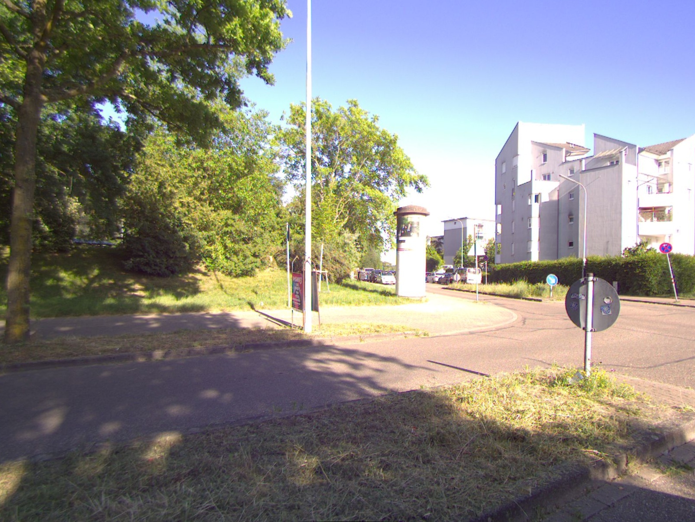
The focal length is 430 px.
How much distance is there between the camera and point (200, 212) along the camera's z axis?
66.6ft

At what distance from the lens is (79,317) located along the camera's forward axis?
11.1 m

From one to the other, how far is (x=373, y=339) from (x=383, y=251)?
23.8 metres

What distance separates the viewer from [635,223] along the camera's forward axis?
144 ft

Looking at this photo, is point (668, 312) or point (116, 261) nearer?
point (668, 312)

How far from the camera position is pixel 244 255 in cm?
2130

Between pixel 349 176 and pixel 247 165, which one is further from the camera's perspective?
pixel 349 176

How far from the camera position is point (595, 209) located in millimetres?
44647

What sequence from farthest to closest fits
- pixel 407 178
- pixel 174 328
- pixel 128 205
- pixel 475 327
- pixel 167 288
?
pixel 407 178 > pixel 128 205 > pixel 167 288 > pixel 475 327 > pixel 174 328

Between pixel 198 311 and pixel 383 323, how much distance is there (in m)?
5.77

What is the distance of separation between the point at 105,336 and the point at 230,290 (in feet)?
31.0

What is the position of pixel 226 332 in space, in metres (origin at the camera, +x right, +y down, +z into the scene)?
(-2.60, 1.46, 9.15)

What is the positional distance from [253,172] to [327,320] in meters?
12.5

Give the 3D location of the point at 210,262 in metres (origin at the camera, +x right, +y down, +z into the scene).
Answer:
(-6.80, 0.09, 21.26)

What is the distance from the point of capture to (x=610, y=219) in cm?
4340

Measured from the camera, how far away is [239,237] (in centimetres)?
2600

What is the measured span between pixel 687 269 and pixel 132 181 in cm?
3489

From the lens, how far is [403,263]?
756 inches

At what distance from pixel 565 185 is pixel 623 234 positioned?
9532mm

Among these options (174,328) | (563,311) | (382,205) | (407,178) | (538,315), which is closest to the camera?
(563,311)

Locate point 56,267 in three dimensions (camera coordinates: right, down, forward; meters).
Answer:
(-11.55, 0.25, 17.04)

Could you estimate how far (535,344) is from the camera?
8778 mm

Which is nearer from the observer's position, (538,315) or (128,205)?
(538,315)
